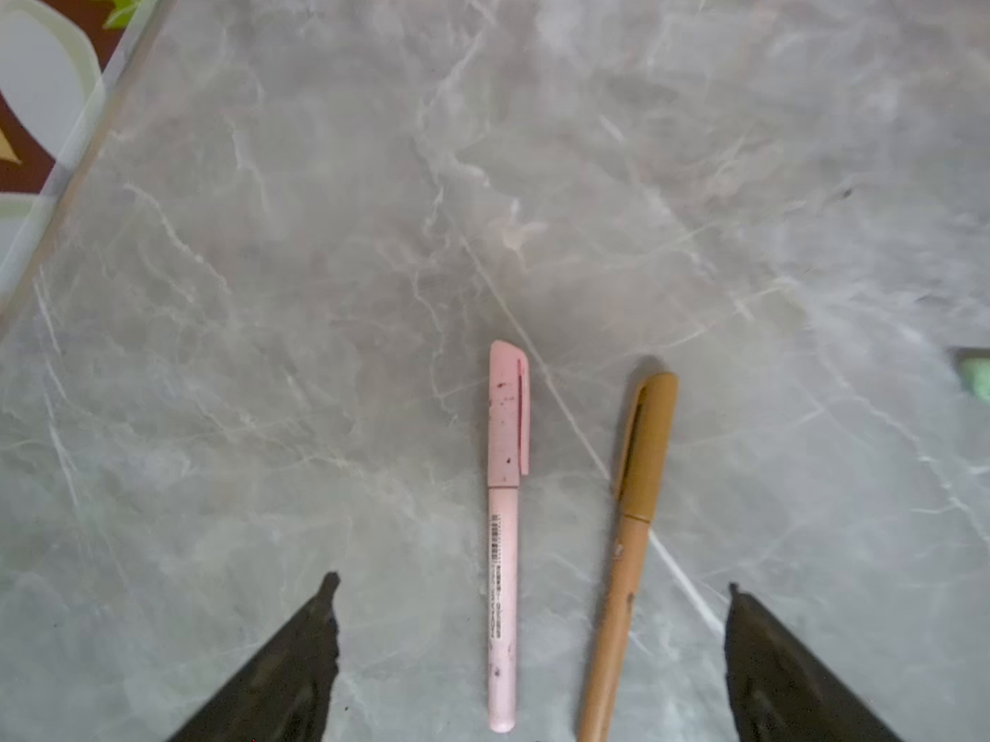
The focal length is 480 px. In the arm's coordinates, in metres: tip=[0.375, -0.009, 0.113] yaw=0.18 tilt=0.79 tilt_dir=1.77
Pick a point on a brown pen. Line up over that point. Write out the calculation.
Brown pen: at (654, 405)
Where the gripper would land: (530, 577)
Error right in the picture ≈ 0.052 m
Error up in the picture ≈ 0.063 m
Picture right, in the arm's axes = (cos(yaw), sin(yaw)) = (cos(0.18), sin(0.18)) = (0.984, 0.179)
Picture up, in the arm's axes = (-sin(yaw), cos(yaw)) = (-0.179, 0.984)
Move = error right × picture right + error up × picture up = 0.052 × (0.984, 0.179) + 0.063 × (-0.179, 0.984) = (0.040, 0.071) m
New position = tip + move = (0.375, -0.009) + (0.040, 0.071) = (0.415, 0.062) m
Distance to move = √(0.040² + 0.071²) = 0.081 m
Lined up already (within 0.02 m)? 0.081 ≥ 0.02, so no
